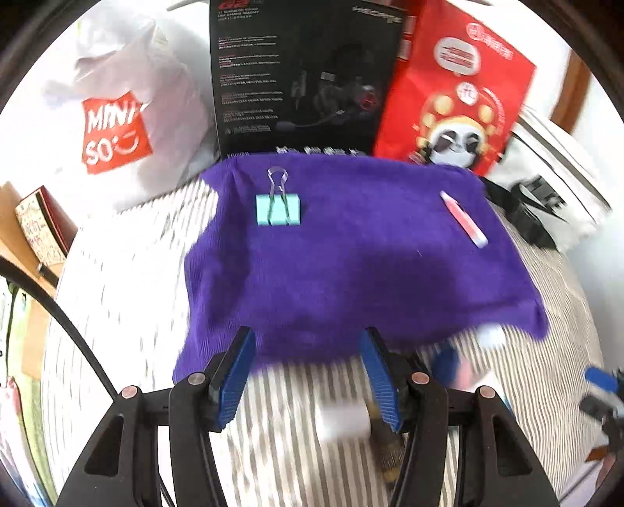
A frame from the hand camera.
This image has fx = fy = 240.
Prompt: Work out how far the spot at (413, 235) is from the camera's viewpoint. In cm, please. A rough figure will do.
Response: 24 cm.

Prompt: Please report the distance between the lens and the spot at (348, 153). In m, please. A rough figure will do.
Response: 0.30 m.

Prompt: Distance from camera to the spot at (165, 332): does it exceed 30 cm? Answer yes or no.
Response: No.

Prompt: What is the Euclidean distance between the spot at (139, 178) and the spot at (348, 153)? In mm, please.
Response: 266 mm.

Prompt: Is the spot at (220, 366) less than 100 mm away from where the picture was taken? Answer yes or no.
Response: Yes.

